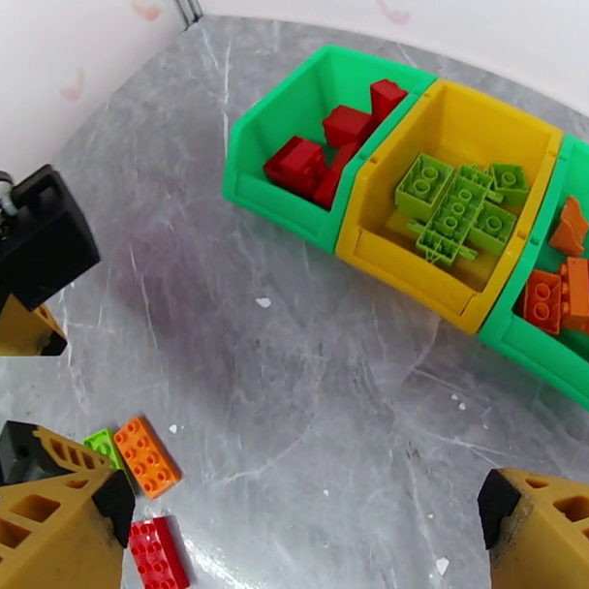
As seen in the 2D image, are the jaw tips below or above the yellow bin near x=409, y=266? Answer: Below.
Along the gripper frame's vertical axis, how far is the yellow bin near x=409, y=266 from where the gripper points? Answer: Down 2.2 centimeters.
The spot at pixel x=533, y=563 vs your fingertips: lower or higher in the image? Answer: Lower.
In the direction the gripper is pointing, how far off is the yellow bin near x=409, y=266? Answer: 19.6 centimeters.
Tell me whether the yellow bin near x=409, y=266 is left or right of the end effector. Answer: Right.
